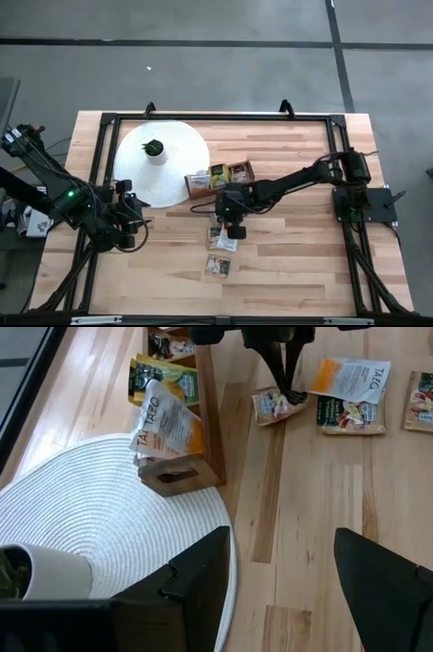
**How far must the jaws travel forward to reach the level of the long brown wooden box located at (206,409)? No need to be exact.**
Approx. 0.24 meters.

**lateral/vertical alignment correction for the long brown wooden box located at (206,409)
No need to be exact.**
About 0.07 meters left and 0.03 meters up.

